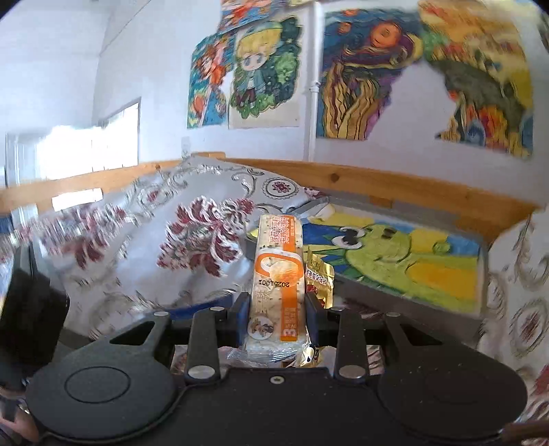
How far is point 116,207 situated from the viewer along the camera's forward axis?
45.3 cm

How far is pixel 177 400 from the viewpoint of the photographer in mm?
45

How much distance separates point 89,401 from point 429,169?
0.598 meters

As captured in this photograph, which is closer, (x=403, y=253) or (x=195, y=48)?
(x=403, y=253)

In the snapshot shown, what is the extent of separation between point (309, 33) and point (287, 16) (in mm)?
112

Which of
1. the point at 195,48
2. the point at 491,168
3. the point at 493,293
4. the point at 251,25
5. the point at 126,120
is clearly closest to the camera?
the point at 493,293

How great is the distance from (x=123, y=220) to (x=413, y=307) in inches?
20.21

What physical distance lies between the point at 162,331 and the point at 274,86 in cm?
72.4

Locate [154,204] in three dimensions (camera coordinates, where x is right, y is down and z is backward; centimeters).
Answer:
(-23.0, -6.0, -44.0)

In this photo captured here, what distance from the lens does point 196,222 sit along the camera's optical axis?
1.468 feet

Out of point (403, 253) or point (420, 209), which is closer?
point (403, 253)

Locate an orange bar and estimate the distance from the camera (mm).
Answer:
(278, 274), 139 mm

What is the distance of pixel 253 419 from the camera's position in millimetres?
42

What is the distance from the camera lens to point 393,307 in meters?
0.259

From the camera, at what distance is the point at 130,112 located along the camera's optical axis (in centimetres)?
118.7

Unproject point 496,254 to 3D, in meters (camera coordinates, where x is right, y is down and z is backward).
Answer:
(0.337, 0.027, -0.288)

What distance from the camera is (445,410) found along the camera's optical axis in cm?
3.6

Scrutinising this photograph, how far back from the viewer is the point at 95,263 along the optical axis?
0.366 meters
